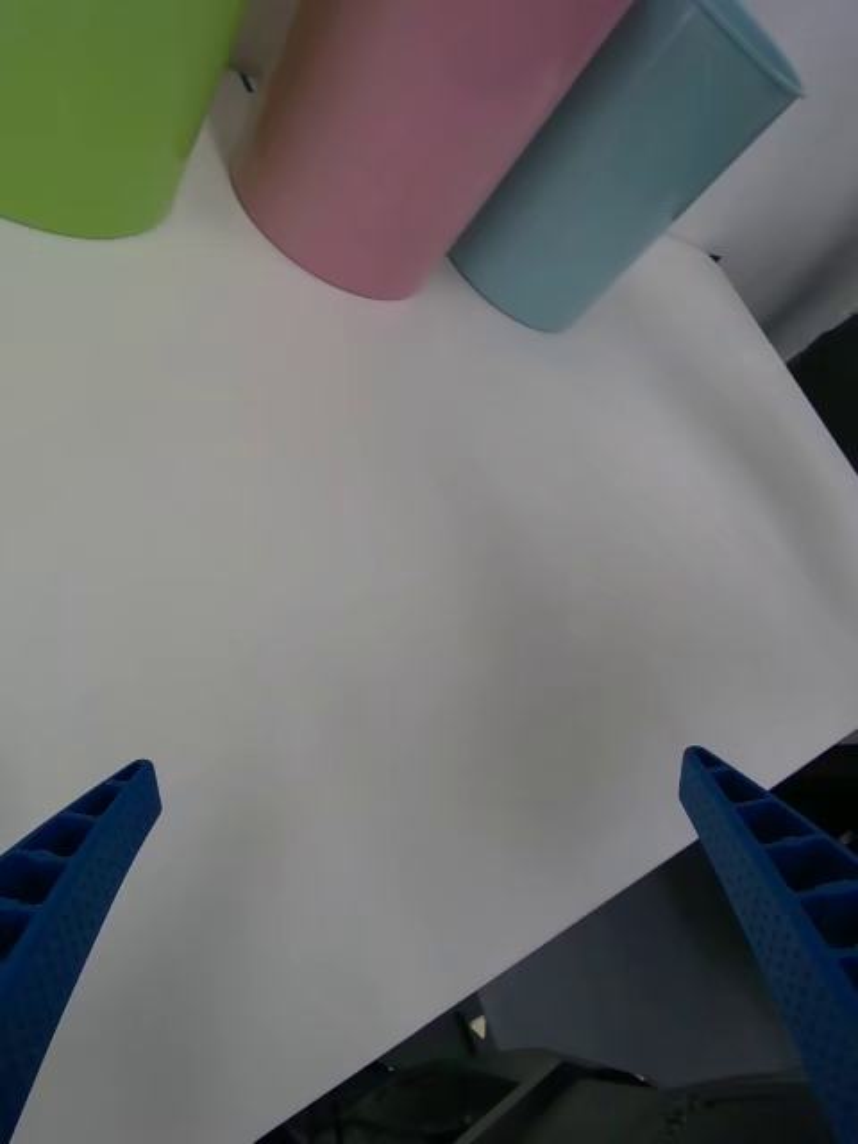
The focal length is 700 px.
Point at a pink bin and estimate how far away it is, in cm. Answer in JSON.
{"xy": [367, 149], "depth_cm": 37.8}
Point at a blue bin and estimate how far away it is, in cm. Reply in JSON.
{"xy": [669, 100], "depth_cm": 45.0}
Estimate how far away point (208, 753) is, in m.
0.239
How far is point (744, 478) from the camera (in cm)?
64.8
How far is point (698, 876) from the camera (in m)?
1.470
